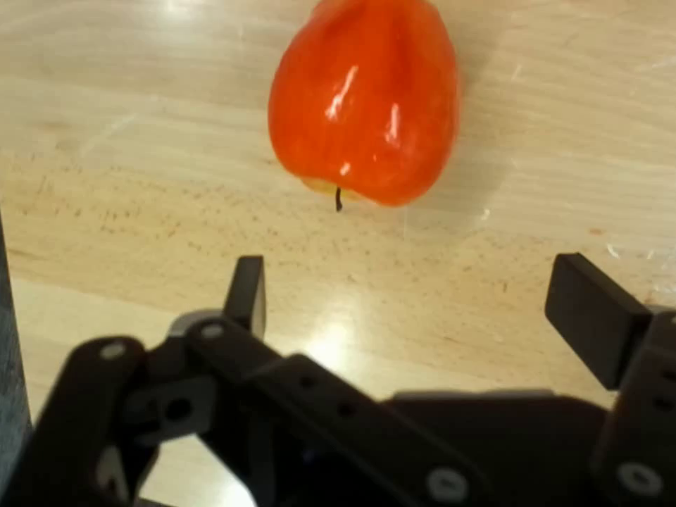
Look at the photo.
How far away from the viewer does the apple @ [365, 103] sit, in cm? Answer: ~18.2 cm
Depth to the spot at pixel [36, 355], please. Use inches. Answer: ~14.2 in
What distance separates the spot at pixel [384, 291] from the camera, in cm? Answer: ~28.5 cm
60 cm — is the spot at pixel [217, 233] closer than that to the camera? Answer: yes
